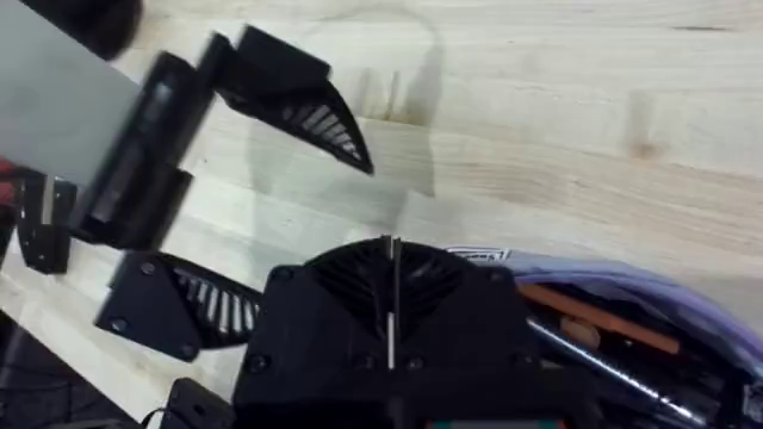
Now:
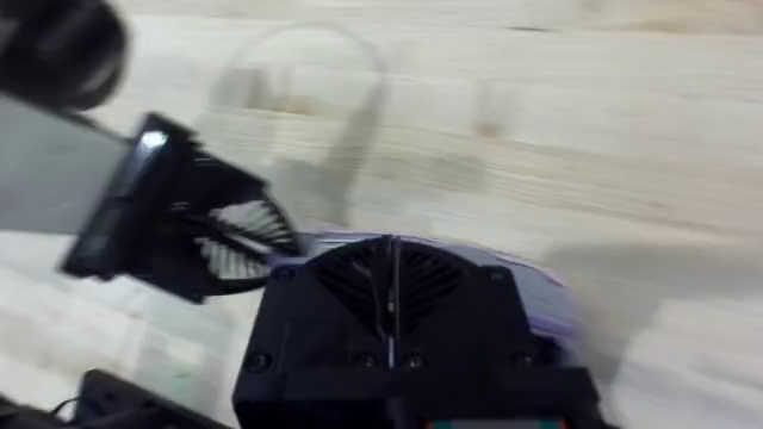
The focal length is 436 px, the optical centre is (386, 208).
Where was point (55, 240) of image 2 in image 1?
hidden
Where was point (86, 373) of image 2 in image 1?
[175, 381]
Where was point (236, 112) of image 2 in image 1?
hidden
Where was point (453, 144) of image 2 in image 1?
[596, 165]
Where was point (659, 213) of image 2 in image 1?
out of view
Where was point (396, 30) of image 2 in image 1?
[525, 32]
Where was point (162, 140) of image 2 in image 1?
moved
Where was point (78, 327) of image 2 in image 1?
hidden
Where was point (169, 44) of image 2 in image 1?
hidden
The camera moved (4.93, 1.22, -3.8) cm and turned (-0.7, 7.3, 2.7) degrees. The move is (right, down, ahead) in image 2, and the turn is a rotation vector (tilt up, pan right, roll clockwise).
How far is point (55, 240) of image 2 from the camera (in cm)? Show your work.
In image 1: hidden, so can't triangulate
Estimated depth ~ 49.9 cm
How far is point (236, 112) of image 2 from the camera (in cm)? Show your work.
In image 1: hidden, so can't triangulate
Estimated depth ~ 43.4 cm
